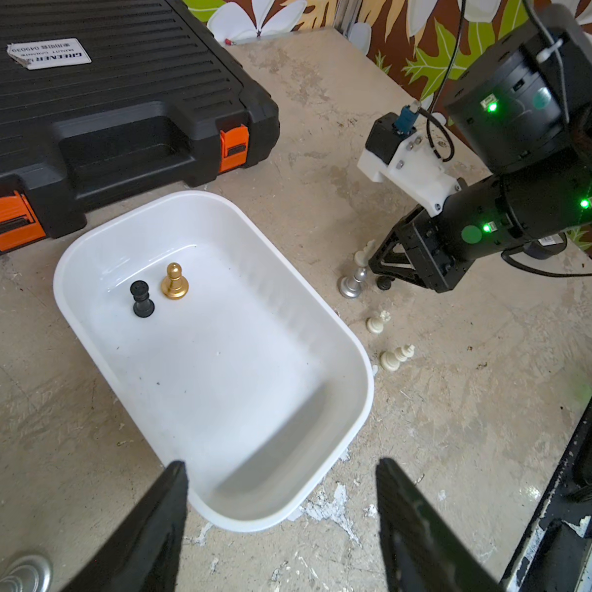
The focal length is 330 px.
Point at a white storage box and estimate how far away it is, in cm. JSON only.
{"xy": [238, 377], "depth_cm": 30.3}
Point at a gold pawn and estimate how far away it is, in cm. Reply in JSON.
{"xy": [172, 284], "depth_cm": 31.3}
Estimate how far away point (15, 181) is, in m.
0.262
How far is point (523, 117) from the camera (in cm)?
19.3
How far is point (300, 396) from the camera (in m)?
0.308
